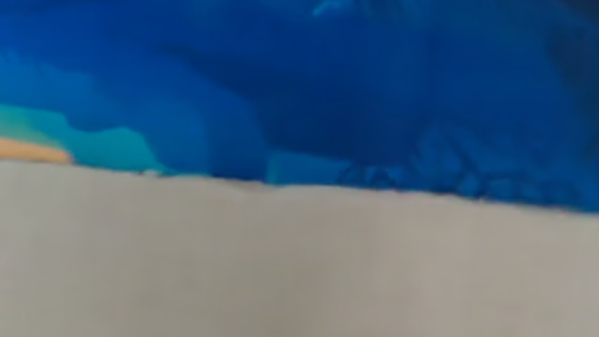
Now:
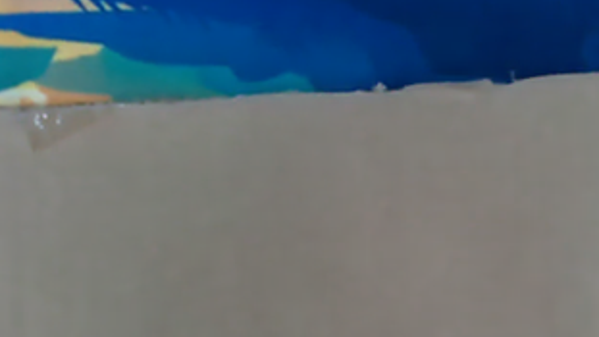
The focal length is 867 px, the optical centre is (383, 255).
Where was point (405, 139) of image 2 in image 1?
[229, 211]
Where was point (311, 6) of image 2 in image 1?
[153, 65]
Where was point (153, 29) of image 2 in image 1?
out of view
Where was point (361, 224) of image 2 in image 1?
[175, 290]
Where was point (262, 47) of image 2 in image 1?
[99, 99]
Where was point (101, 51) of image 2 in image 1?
out of view
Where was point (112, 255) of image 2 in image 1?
out of view
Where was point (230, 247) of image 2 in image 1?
[42, 296]
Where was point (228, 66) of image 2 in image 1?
[62, 114]
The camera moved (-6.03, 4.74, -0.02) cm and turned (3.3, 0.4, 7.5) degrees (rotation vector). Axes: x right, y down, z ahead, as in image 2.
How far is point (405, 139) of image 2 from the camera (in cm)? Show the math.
In image 1: (229, 211)
Lens distortion: small
Without the rotation = (229, 211) rotated by (-3.3, -0.4, -7.5) degrees = (222, 282)
Shift in x = 222 − 405 = -183 px
Pixels from centre = 222 − 383 = -161 px
Depth = (focal length × move right − pixels from centre × move ahead) ÷ shift = (867 × (-6.03) − (-161) × (-0.02)) ÷ (-183) = (-5228.01 − 3.22) ÷ (-183) = -5231.23 ÷ (-183) = 28.6 cm
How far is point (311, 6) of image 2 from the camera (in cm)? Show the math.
In image 1: (153, 65)
Lens distortion: small
Without the rotation = (153, 65) rotated by (-3.3, -0.4, -7.5) degrees = (129, 148)
Shift in x = 129 − 311 = -182 px
Pixels from centre = 129 − 383 = -254 px
Depth = (focal length × move right − pixels from centre × move ahead) ÷ shift = (867 × (-6.03) − (-254) × (-0.02)) ÷ (-182) = (-5228.01 − 5.08) ÷ (-182) = -5233.09 ÷ (-182) = 28.8 cm
